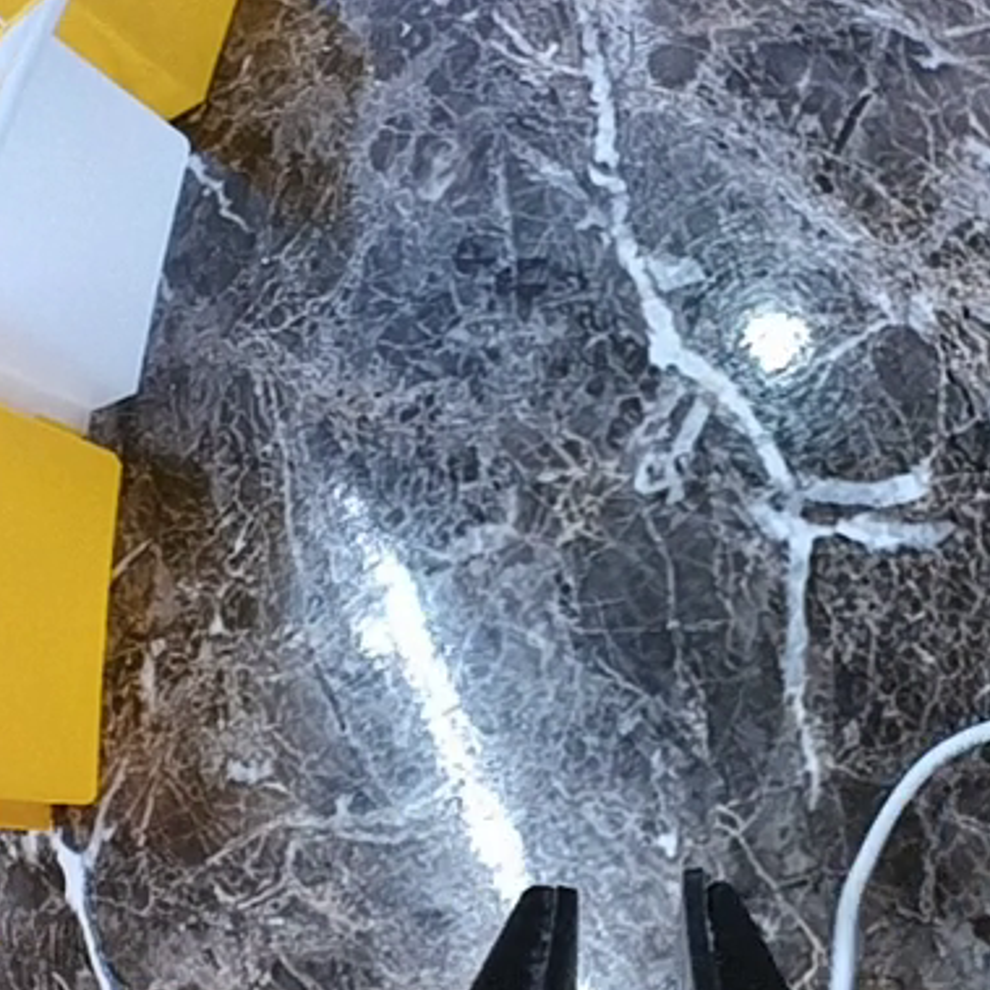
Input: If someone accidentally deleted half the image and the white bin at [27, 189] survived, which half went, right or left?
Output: Right
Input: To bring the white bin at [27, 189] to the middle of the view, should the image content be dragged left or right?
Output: Right
